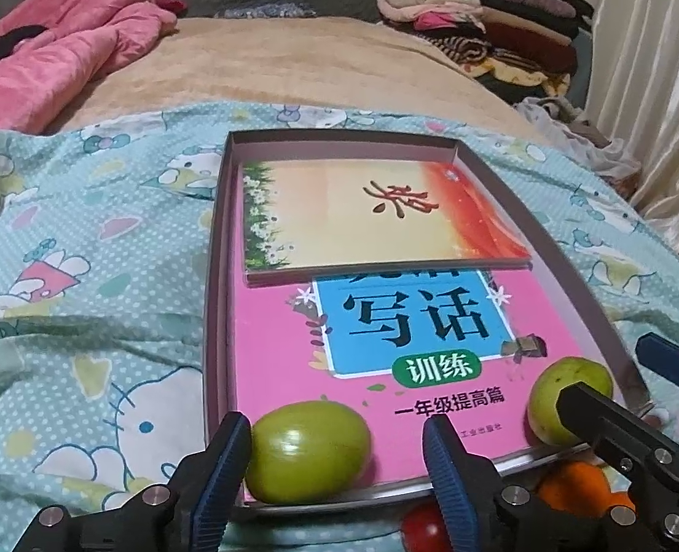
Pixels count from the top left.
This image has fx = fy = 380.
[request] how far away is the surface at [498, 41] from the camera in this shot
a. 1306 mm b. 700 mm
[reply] a
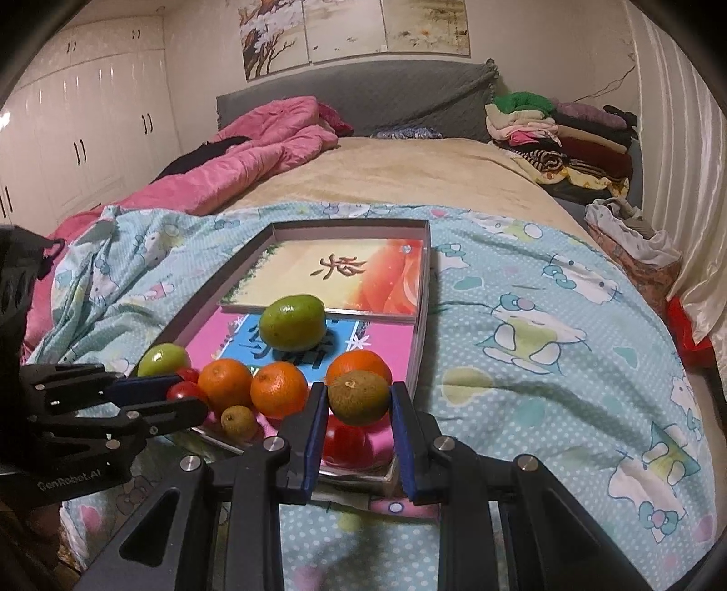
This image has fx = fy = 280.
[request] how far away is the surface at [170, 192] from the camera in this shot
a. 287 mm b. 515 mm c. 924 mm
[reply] b
